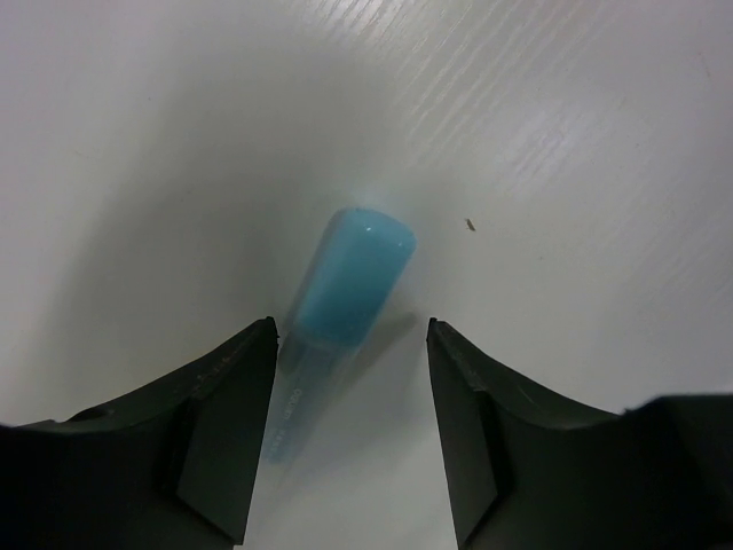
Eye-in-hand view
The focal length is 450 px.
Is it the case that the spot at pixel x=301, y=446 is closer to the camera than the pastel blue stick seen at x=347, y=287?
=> No
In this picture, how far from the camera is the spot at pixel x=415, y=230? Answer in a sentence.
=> The depth of the spot at pixel x=415, y=230 is 14.4 cm.
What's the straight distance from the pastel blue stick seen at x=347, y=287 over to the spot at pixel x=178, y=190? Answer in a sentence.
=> From the pastel blue stick seen at x=347, y=287 to the spot at pixel x=178, y=190 it is 5.7 cm.
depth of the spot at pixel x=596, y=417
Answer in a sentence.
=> Seen from the camera, the spot at pixel x=596, y=417 lies at a depth of 7.0 cm.
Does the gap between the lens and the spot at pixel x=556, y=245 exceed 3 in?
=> Yes
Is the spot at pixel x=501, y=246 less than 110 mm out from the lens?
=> No
